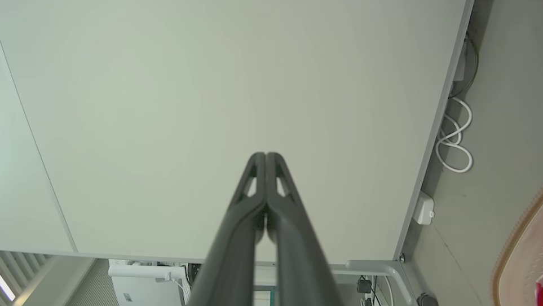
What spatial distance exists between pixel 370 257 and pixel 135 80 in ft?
3.16

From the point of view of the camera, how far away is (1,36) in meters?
0.66

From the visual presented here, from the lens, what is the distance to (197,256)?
1011mm

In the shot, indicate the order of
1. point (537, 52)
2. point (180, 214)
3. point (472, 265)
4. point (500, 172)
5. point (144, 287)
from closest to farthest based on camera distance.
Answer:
point (537, 52) → point (500, 172) → point (472, 265) → point (180, 214) → point (144, 287)

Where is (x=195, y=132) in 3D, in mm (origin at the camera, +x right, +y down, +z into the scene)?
(-216, -59, 781)

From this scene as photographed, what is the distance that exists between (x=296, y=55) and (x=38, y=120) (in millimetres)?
753

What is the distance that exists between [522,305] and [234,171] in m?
0.69

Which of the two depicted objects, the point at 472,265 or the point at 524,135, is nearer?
the point at 524,135

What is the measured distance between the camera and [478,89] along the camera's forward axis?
2.273ft

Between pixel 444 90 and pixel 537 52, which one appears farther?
pixel 444 90

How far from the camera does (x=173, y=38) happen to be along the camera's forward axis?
663 mm

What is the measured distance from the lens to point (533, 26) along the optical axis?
1.737 ft

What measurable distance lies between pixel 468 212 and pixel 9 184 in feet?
4.62

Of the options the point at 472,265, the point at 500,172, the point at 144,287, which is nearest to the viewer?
the point at 500,172

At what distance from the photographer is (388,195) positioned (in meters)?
0.88

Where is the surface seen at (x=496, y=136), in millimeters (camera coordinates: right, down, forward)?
(529, -38, 637)

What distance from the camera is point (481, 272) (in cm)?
68.0

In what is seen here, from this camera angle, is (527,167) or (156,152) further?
(156,152)

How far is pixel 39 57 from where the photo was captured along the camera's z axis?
0.68 metres

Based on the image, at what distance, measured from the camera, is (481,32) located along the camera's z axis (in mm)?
682

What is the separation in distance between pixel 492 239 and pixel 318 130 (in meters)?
0.49

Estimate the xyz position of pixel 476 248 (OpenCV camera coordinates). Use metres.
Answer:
(0.523, 0.245, 0.698)

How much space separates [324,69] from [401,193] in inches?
18.68
